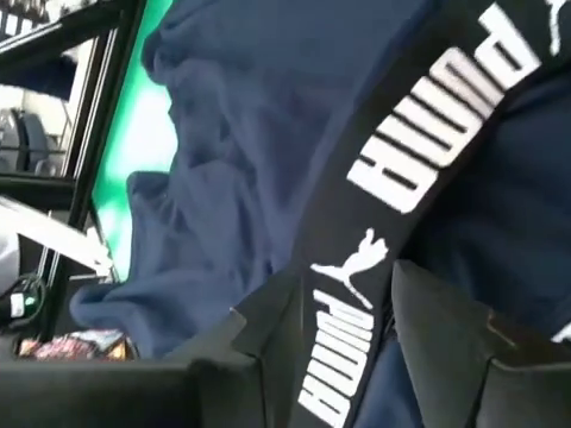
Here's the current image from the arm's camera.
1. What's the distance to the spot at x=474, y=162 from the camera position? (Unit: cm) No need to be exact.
Somewhere near 12 cm.
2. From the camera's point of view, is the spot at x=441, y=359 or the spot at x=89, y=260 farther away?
That would be the spot at x=89, y=260.
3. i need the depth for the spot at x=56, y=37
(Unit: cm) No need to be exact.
It's roughly 36 cm from the lens.
